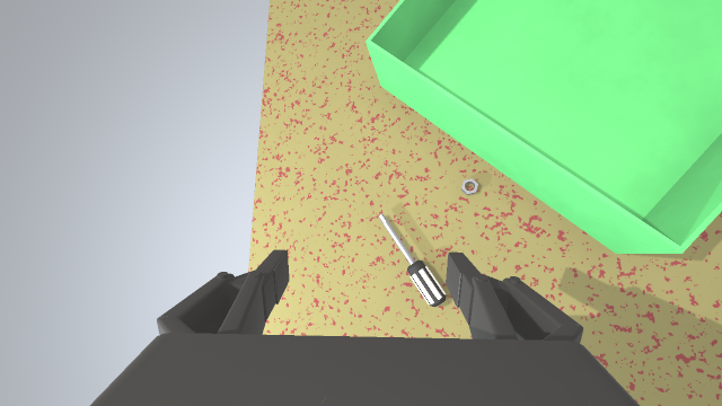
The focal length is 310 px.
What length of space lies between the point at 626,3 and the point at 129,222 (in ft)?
5.575

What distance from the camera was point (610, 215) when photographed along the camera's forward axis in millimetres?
249

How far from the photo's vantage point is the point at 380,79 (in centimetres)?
37.3

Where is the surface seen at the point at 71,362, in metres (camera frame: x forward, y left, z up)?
(1.314, 1.245, -0.687)

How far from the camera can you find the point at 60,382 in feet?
4.303

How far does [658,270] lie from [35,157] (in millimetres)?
2365

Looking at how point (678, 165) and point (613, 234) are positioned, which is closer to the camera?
point (613, 234)

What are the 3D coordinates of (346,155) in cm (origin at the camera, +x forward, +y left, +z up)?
(39.1, 1.8, 6.1)

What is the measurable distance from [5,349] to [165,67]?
4.956 feet

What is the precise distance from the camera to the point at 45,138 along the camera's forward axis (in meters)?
1.579

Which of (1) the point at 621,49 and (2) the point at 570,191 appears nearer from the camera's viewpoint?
(2) the point at 570,191

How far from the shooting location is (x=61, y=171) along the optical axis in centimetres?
151.2

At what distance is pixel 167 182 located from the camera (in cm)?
134.1

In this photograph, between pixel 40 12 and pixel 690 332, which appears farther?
pixel 40 12

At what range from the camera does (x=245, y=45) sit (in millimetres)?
1355

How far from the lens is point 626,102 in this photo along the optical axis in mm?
320

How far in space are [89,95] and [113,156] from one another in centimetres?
39.9
